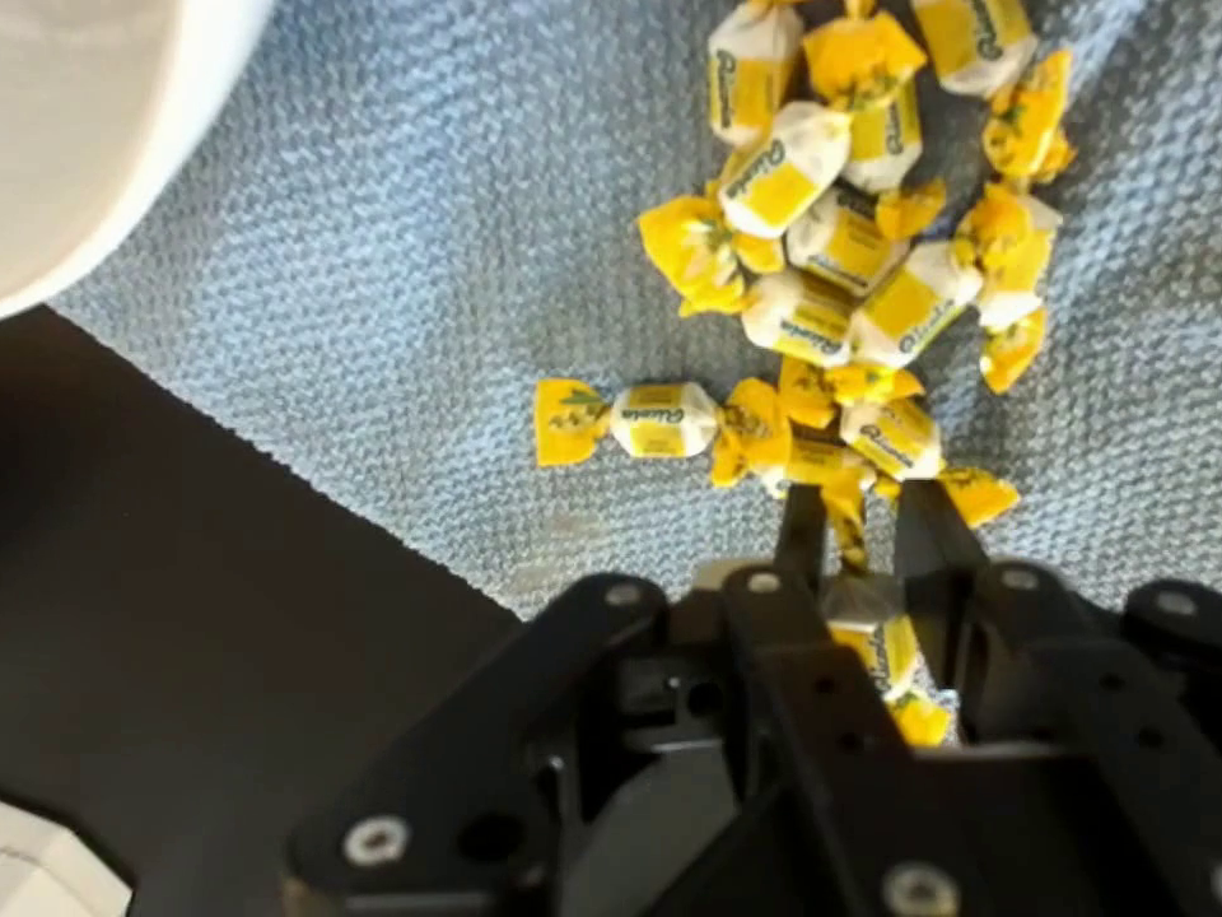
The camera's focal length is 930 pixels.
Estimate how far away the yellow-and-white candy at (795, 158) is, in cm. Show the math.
True span ~ 2.7 cm
Endpoints: (734, 227), (837, 112)
Span in pixels = sqrt((837 - 734)**2 + (227 - 112)**2) = 154 px
Depth = focal length * true span / span in pixels = 930 * 2.7 / 154 = 16.3 cm
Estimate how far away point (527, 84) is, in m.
0.186
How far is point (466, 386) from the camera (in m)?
0.226
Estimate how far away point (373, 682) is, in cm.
30.2
